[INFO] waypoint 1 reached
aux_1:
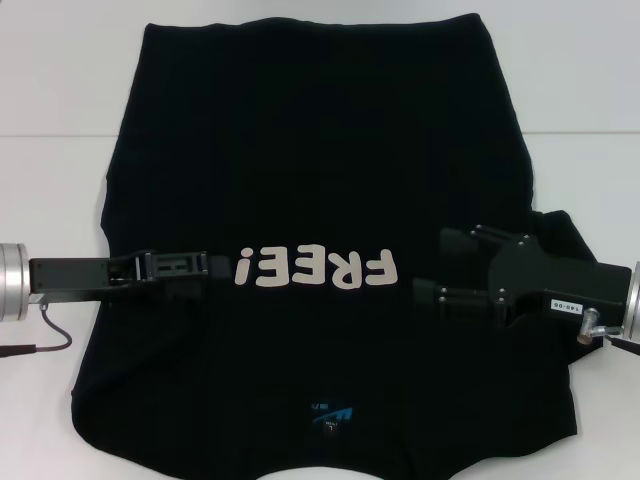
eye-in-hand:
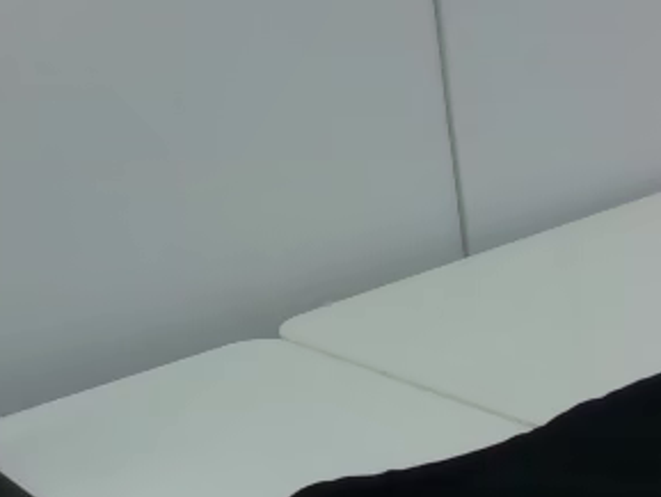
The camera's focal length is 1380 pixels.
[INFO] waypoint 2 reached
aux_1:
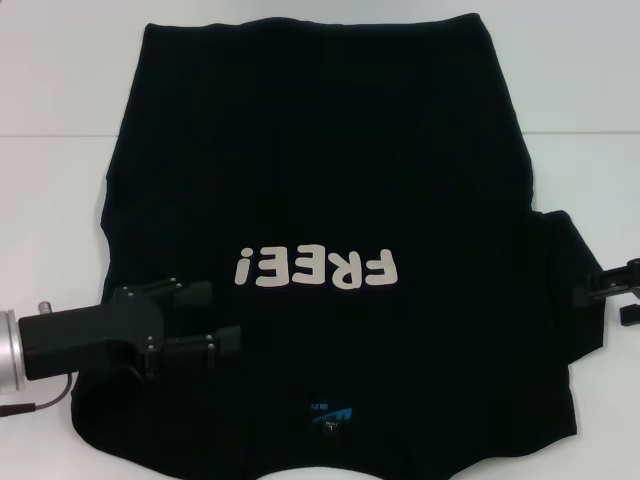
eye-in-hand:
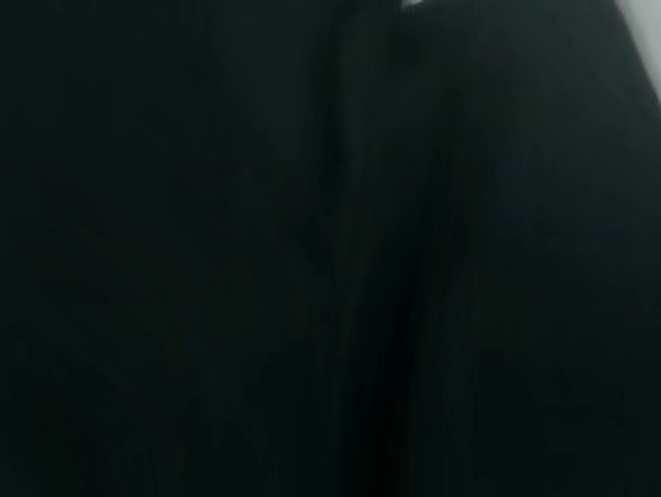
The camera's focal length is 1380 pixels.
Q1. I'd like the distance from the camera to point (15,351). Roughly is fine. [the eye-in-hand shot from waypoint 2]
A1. 11 inches

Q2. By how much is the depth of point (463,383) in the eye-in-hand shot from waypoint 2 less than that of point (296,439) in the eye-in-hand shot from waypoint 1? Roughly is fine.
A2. 18 inches

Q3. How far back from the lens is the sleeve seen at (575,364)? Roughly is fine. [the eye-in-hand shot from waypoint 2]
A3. 9 inches

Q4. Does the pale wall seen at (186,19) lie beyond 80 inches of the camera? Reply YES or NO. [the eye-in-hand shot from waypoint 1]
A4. NO

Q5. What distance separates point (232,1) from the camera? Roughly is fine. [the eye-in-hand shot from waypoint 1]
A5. 35 inches

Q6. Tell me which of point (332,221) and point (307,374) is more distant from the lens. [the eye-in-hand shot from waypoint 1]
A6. point (332,221)

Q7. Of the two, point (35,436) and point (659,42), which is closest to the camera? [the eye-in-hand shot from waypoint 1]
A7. point (35,436)

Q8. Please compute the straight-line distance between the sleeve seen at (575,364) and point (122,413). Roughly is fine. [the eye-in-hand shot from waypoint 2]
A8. 4 inches

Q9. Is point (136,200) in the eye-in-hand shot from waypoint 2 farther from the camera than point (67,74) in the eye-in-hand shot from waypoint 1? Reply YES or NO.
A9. NO

